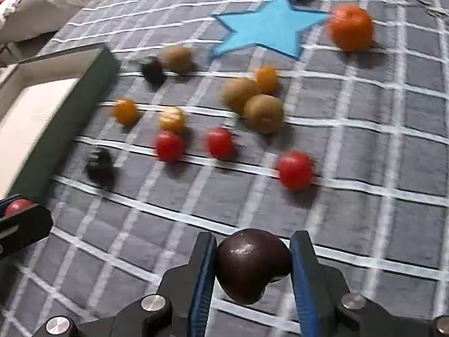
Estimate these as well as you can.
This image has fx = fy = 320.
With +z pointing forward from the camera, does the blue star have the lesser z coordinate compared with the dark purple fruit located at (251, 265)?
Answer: no
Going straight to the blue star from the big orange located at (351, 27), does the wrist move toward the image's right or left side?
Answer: left
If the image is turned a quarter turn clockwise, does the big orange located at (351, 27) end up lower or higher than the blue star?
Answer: lower
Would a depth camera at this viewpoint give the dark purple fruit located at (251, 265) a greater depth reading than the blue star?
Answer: no
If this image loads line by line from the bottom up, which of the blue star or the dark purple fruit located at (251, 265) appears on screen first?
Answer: the dark purple fruit
